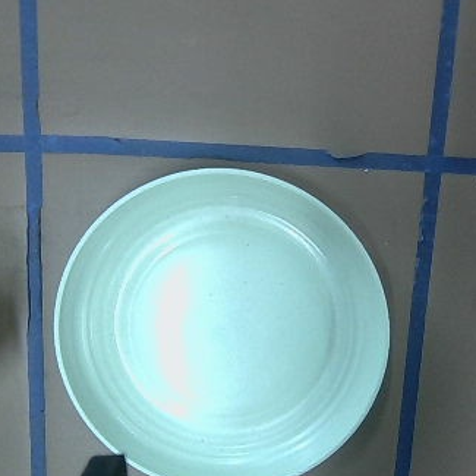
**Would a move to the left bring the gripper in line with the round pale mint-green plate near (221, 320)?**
yes

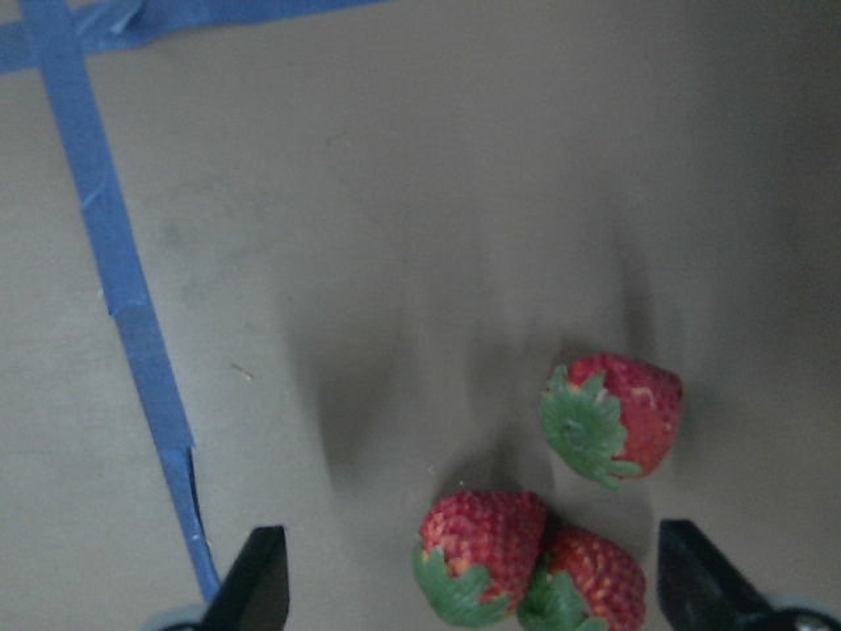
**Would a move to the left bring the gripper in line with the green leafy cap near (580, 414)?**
no

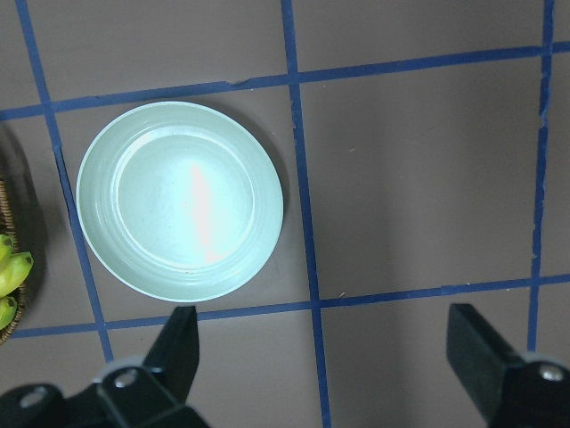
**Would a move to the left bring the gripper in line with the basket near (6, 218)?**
yes

